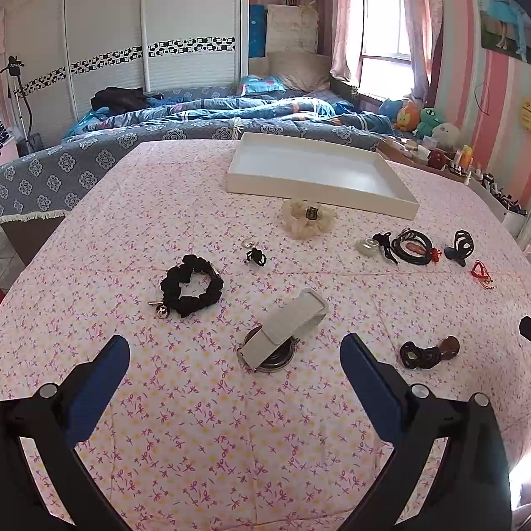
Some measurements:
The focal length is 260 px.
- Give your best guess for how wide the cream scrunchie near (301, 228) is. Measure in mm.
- Around 71 millimeters across.
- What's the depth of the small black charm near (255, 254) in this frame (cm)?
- Maybe 28.6 centimeters.
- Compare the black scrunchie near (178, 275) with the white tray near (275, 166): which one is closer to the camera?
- the black scrunchie
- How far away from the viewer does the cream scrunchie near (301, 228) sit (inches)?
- I'd say 12.4 inches.
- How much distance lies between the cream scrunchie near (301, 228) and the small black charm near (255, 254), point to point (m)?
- Somewhere around 0.076 meters.
